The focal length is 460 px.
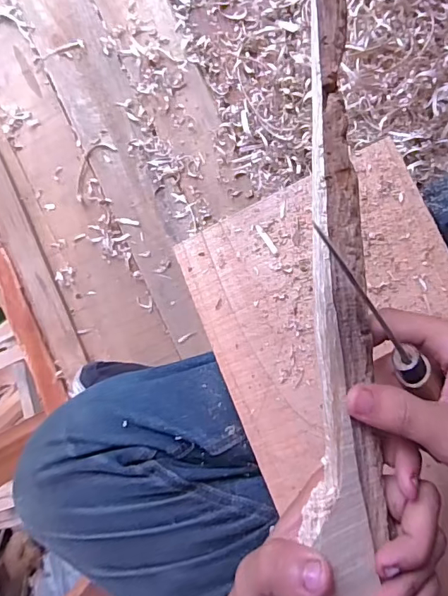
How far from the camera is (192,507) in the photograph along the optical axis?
0.38 metres

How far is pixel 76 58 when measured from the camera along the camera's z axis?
1.892 feet

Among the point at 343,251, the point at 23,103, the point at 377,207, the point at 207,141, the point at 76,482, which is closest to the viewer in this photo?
the point at 343,251

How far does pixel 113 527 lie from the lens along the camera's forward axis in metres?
0.39

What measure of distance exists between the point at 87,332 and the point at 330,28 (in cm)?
51.8

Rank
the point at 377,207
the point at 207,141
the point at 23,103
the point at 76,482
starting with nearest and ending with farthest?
the point at 377,207
the point at 76,482
the point at 207,141
the point at 23,103

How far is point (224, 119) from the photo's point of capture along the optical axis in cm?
53.2

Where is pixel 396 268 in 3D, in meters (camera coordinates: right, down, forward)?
(0.130, -0.023, 0.325)

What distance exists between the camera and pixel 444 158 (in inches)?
18.38

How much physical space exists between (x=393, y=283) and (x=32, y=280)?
473mm

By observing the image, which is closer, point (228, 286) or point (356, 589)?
point (356, 589)

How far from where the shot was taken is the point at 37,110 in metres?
0.61

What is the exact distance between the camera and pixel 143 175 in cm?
58.3

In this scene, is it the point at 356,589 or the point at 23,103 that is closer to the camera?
the point at 356,589

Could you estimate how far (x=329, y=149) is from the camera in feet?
0.68

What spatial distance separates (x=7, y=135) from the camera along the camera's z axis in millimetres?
622

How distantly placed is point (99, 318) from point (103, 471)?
288 mm

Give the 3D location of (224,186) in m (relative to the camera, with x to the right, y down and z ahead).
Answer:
(0.003, -0.139, 0.552)

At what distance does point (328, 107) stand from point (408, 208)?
0.477 feet

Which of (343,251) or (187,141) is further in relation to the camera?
(187,141)

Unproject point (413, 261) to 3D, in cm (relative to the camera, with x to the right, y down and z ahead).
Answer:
(14.1, -2.8, 32.0)

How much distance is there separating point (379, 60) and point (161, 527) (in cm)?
49.3

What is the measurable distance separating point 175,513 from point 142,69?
0.47 m
